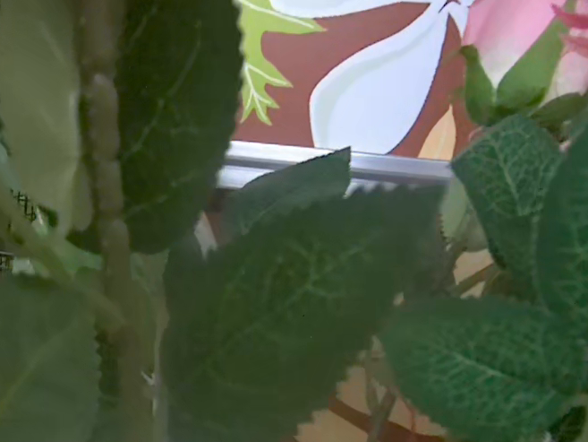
[request] I'd like the distance from the camera to the surface at [524, 6]. I need it in m. No need to be exact. Leave out the unit.
[reply] 0.27
[request] For this image, determine the depth of the surface at [447, 110]. I need it in m. No need to be exact. Leave out the unit.
[reply] 0.46
[request] distance from the surface at [360, 80] to the surface at [524, 6] (m)? No need to be exact. Leave out the unit.
[reply] 0.19
[request] Let me check the distance from the surface at [447, 110] to the surface at [485, 312]. I need it in m. No need to be exact. Leave out the unit.
[reply] 0.34
[request] Camera-to-surface at [477, 307] range (m)? No need to be exact. Leave out the unit.
[reply] 0.14
[request] Let me know the depth of the surface at [485, 312]. I need it in m. No need to be exact. Leave out the unit.
[reply] 0.14
[request] Let me know the depth of the surface at [541, 357]. I need it in m. No need to be exact. Leave out the unit.
[reply] 0.14
